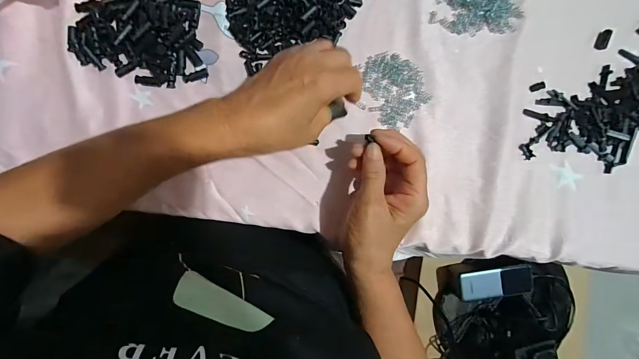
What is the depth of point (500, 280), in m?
0.57
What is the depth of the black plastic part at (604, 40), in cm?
36.7
